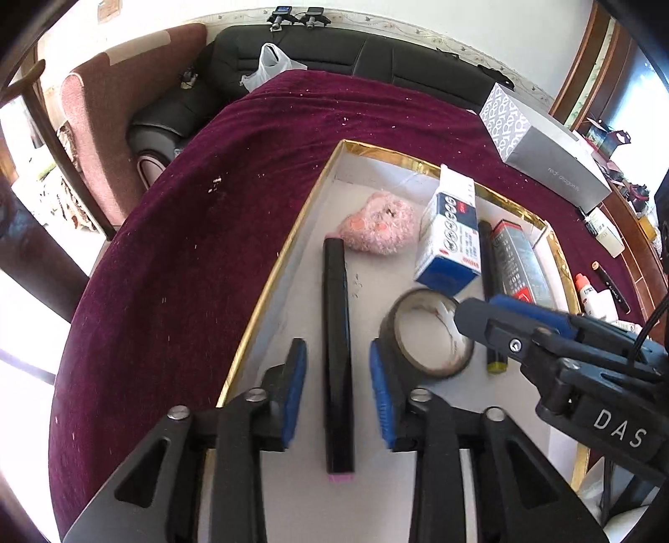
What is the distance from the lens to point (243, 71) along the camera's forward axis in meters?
0.872

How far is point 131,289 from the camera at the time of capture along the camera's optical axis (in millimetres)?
129

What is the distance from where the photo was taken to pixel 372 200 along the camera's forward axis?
0.168 m

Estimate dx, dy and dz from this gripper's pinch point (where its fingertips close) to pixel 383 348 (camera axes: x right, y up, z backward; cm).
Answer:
(2.1, 0.6, 2.2)

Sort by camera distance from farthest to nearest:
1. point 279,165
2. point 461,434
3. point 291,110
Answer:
point 291,110, point 279,165, point 461,434

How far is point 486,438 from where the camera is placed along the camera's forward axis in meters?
0.056

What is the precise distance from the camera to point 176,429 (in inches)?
2.30

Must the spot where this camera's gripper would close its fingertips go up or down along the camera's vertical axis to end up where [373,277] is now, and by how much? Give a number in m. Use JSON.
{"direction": "up", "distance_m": 0.038}

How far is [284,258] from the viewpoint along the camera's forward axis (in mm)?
119

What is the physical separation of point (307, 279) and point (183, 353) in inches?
3.43

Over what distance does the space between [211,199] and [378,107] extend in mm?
313

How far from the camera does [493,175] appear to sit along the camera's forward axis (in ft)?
0.968

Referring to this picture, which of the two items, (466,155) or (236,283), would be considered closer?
(236,283)

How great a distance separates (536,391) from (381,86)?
0.575 m

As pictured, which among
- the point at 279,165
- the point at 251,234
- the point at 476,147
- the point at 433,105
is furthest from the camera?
the point at 433,105

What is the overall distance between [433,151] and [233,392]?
336mm

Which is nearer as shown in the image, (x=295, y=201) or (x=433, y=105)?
(x=295, y=201)

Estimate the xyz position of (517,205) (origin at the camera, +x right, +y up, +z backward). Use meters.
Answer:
(0.171, 0.073, -0.189)

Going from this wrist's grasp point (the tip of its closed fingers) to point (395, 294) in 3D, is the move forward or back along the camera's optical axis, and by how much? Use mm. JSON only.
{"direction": "forward", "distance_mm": 32}

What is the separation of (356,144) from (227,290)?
144mm

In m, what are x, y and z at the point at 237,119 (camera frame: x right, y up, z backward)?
(-0.117, 0.196, -0.245)

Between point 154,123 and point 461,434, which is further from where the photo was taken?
point 154,123

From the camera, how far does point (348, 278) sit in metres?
0.162

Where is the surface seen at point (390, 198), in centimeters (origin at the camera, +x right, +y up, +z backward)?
(3.8, 5.8, -16.8)

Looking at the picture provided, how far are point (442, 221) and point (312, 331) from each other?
10.9 cm

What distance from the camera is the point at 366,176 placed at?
20.1 centimetres

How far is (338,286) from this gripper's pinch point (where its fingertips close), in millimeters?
36
